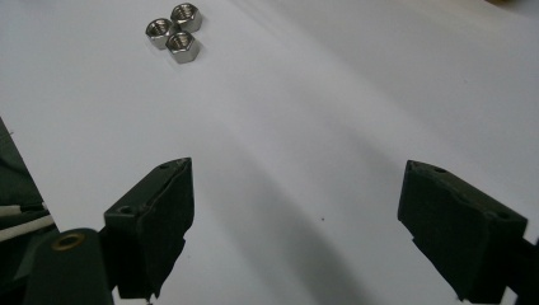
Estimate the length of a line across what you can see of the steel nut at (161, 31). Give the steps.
Real size: about 2.3 cm
Edges: (151, 42), (171, 22)
Size in pixels = sqrt((171 - 151)^2 + (42 - 22)^2) = 28 px
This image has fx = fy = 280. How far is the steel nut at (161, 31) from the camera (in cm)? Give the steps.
Depth = focal length * real size / size in pixels = 280 * 2.3 / 28 = 23.0 cm
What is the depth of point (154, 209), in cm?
6.9
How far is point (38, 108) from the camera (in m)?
0.212
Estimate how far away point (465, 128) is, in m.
0.165
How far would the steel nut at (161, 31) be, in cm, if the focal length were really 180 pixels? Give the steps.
Depth = focal length * real size / size in pixels = 180 * 2.3 / 28 = 14.8 cm
